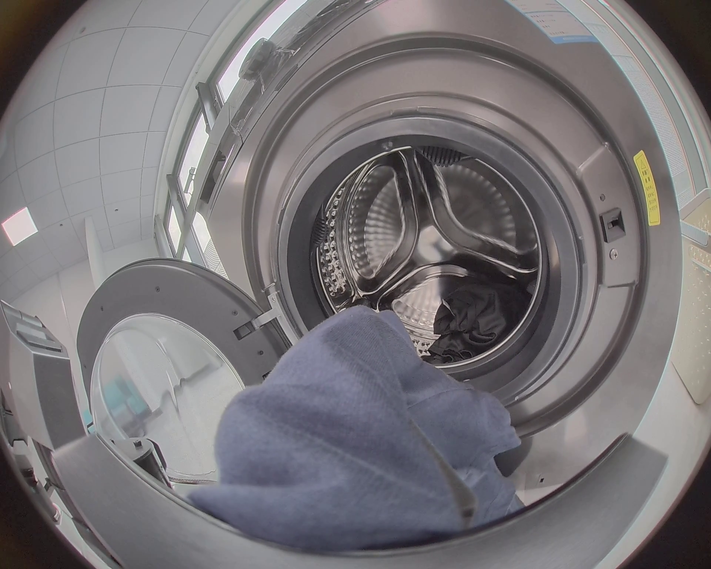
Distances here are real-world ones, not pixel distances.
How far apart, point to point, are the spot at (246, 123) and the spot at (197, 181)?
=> 19.6 cm.
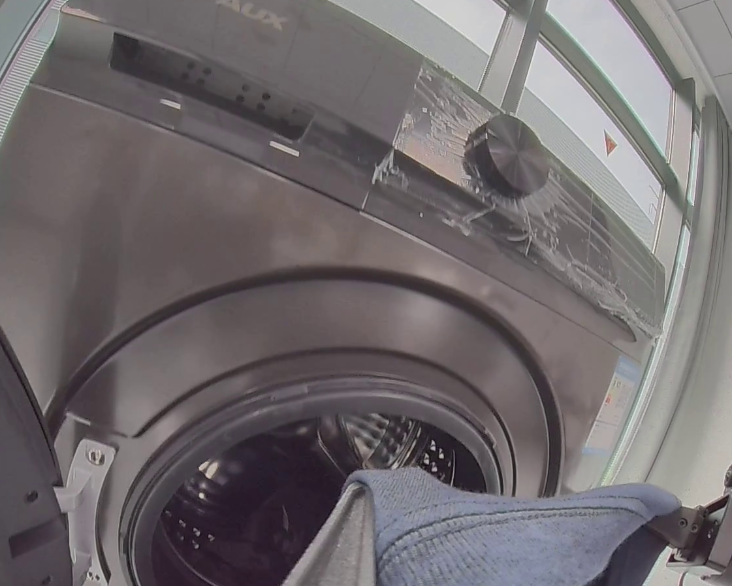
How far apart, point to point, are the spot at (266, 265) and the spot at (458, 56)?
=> 128.4 cm.
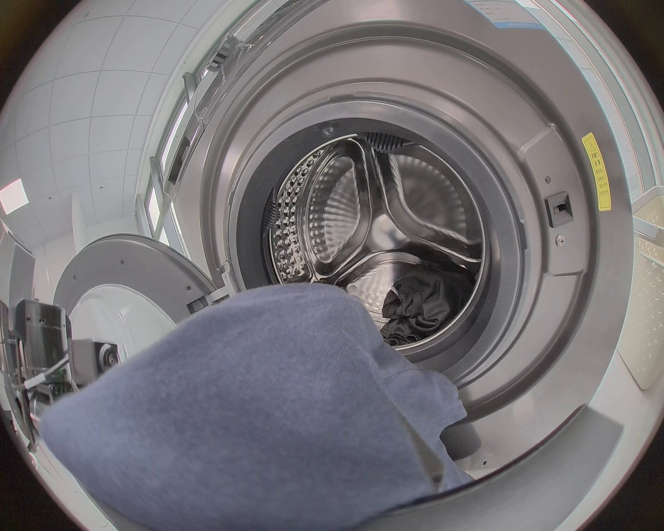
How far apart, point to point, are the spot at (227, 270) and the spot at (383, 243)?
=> 33.0 cm.
